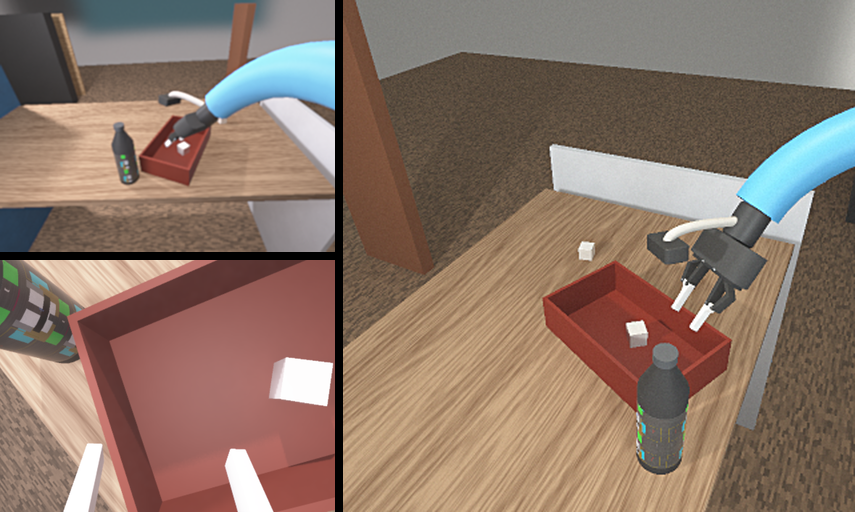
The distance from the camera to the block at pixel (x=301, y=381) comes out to 19.4 cm.
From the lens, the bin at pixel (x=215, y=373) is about 23.3 cm away.
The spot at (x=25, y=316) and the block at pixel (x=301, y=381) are 19.8 cm apart.
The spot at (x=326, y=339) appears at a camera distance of 22.3 cm.
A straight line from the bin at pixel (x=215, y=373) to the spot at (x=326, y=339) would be 9.5 cm long.
